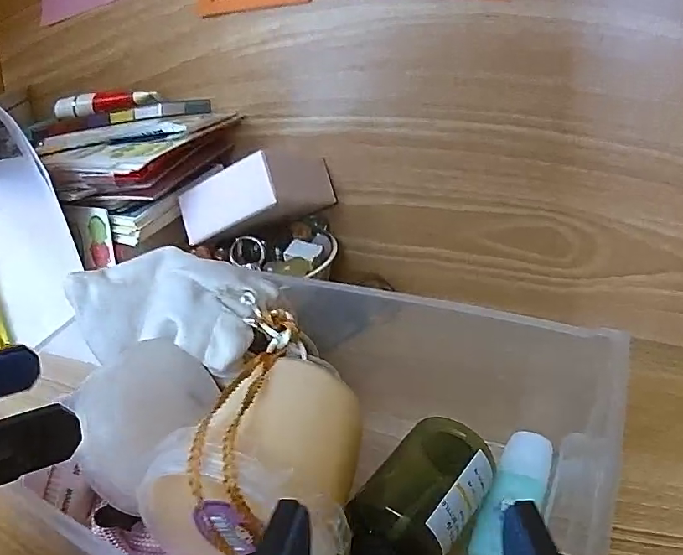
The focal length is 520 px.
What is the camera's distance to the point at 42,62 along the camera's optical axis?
40.1 cm

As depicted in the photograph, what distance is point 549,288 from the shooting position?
320mm

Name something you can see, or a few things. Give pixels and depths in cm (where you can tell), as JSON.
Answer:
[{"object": "clear plastic bin", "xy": [604, 418]}, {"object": "teal tube", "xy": [515, 475], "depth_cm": 19.9}, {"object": "green bottle", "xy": [428, 477], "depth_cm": 17.5}]

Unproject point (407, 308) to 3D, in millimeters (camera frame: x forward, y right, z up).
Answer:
(227, 29, -14)

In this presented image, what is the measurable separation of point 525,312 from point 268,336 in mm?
198

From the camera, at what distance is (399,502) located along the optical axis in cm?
16.6

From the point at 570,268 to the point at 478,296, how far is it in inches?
2.57

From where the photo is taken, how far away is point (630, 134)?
259 mm

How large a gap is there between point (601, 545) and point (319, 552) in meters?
0.077

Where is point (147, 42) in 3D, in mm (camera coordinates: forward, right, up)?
(357, -153, 189)

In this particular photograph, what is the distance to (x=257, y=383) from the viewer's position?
0.536ft

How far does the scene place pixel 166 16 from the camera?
34.1cm

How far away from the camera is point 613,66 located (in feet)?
0.812

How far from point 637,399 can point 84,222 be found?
0.355 meters

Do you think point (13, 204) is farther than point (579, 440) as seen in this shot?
Yes

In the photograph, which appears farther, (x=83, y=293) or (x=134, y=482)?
(x=83, y=293)

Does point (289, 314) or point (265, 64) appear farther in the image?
point (265, 64)

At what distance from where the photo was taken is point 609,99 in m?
0.257
